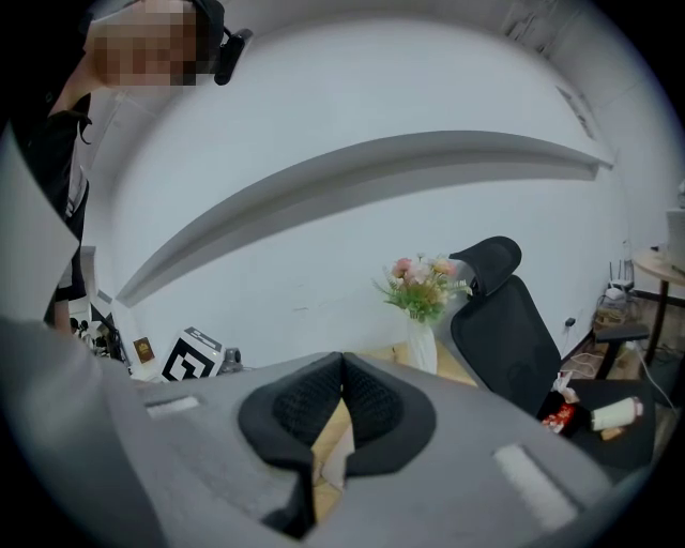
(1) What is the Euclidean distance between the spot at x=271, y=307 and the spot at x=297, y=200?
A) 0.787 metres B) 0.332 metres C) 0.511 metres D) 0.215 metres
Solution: C
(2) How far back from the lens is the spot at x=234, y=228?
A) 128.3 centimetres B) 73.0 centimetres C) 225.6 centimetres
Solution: B
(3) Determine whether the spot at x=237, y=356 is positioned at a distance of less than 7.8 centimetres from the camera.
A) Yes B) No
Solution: B
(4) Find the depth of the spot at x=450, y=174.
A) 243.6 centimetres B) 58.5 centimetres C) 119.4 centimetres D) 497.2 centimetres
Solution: B
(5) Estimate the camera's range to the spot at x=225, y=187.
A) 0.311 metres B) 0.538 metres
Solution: B
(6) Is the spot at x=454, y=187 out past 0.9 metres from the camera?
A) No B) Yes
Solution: A
